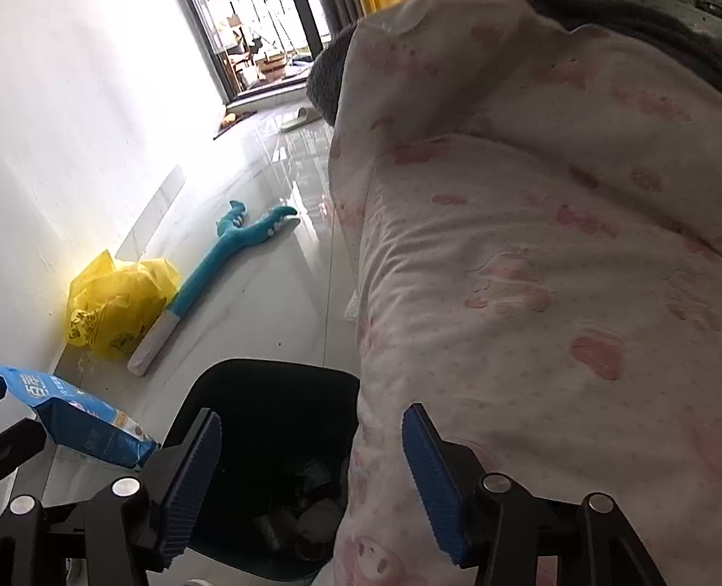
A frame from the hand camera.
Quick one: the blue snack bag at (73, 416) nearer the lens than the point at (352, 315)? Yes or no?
Yes
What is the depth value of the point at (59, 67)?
I'd say 72.6 cm.
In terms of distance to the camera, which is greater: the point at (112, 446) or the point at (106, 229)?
The point at (106, 229) lies farther out.
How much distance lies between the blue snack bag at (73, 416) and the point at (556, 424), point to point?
That's roughly 65.7 cm.
